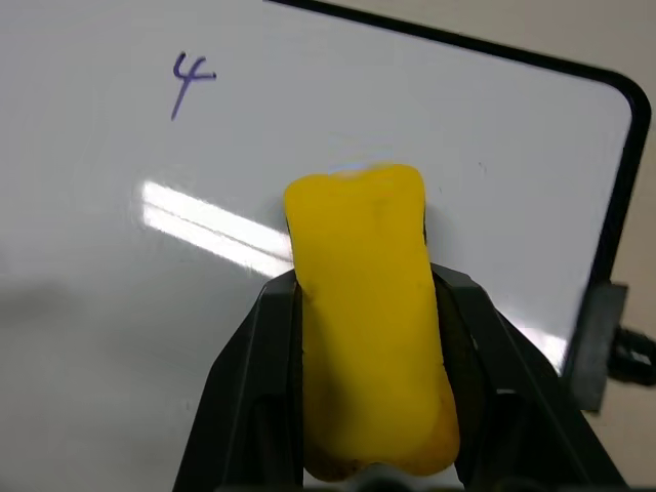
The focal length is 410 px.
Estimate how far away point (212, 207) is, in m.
0.136
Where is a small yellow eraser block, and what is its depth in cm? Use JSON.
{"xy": [379, 405], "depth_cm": 8.0}
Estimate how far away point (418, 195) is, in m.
0.101
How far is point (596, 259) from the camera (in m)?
0.116
